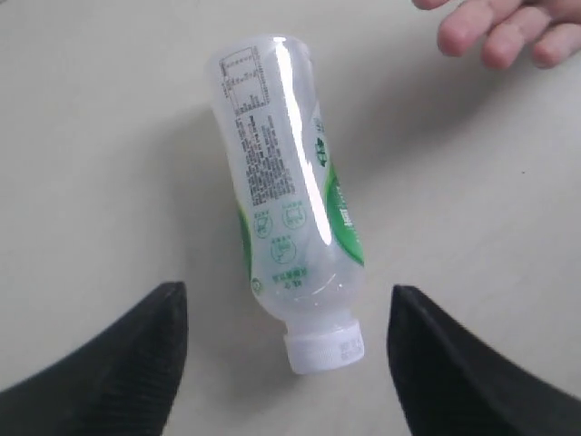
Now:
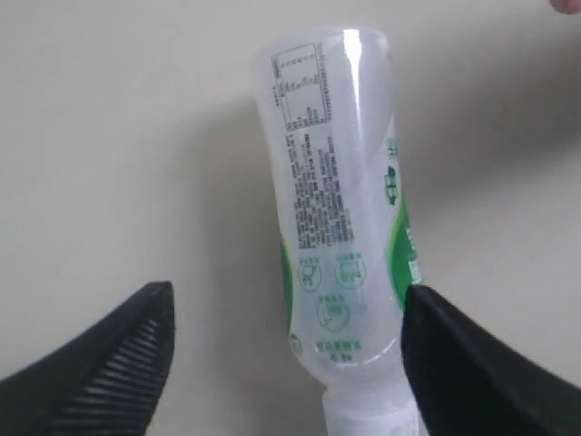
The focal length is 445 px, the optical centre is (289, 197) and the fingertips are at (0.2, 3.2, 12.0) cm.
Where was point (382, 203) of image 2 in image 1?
[315, 164]
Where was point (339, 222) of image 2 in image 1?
[282, 179]
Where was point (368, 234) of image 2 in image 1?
[305, 186]
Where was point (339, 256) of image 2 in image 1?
[284, 205]
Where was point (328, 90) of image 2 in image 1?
[265, 81]
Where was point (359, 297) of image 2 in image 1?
[303, 234]
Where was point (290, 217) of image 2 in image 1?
[243, 186]
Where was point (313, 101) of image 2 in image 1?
[254, 90]
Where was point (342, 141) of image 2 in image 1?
[279, 118]
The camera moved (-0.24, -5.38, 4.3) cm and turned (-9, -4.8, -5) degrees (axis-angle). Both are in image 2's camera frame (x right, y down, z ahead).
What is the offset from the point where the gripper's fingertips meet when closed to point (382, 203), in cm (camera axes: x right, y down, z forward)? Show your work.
Match in image 1: (315, 164)
Lens distortion: small
Corrected for the turn = (315, 164) rotated by (9, 4.8, 5) degrees = (360, 96)
Shift in y = 96 − 203 = -107 px
Pixels from centre = 96 − 197 = -101 px
Depth = (focal length × move down − pixels from centre × move ahead) ÷ shift = (445 × (-5.38) − (-101) × 4.3) ÷ (-107) = (-2394.1 − (-434.3)) ÷ (-107) = -1959.8 ÷ (-107) = 18.3 cm
Right of the camera = (x − centre x) × depth ÷ focal length = (382 − 289) × 18.3 ÷ 445 = 3.8 cm
Down from the camera = (y − centre y) × depth ÷ focal length = (203 − 197) × 18.3 ÷ 445 = 0.2 cm
Offset = (right, down, depth) − fingertips = (3.8, 0.2, 18.3) − (0.2, 3.2, 12.0) = (3.6, -3.0, 6.3) cm
Would closing now pinch that exact spot? no
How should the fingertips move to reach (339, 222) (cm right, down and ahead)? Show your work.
Match in image 1: (282, 179)
Lens distortion: small
Corrected for the turn = (282, 179) rotated by (9, 4.8, 5) degrees = (324, 109)
Shift in y = 109 − 222 = -113 px
Pixels from centre = 109 − 197 = -88 px
Depth = (focal length × move down − pixels from centre × move ahead) ÷ shift = (445 × (-5.38) − (-88) × 4.3) ÷ (-113) = (-2394.1 − (-378.4)) ÷ (-113) = -2015.7 ÷ (-113) = 17.8 cm
Right of the camera = (x − centre x) × depth ÷ focal length = (339 − 289) × 17.8 ÷ 445 = 2.0 cm
Down from the camera = (y − centre y) × depth ÷ focal length = (222 − 197) × 17.8 ÷ 445 = 1.0 cm
Offset = (right, down, depth) − fingertips = (2.0, 1.0, 17.8) − (0.2, 3.2, 12.0) = (1.8, -2.2, 5.8) cm
Would closing now pinch that exact spot? no
